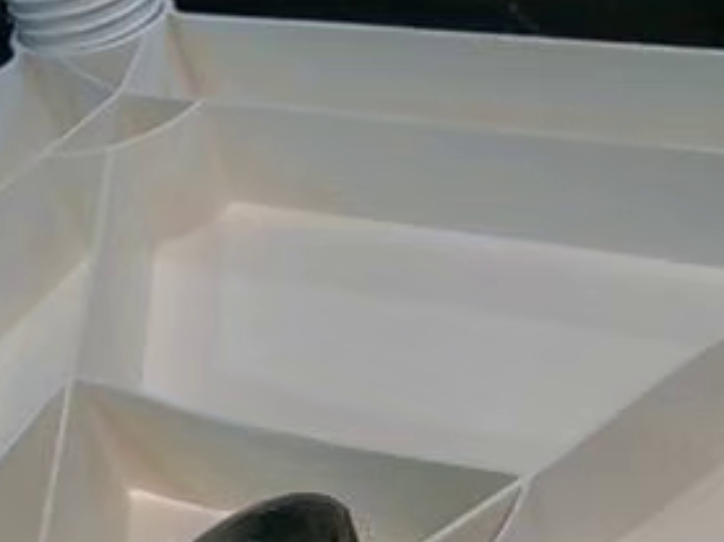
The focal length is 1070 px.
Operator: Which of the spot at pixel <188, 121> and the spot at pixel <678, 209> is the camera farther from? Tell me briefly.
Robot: Looks like the spot at pixel <188, 121>.
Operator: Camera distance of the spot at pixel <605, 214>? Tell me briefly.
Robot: 10.2 inches or so.
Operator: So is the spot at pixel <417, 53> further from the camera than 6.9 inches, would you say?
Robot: Yes
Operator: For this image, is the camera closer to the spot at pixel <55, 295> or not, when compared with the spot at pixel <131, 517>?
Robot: No
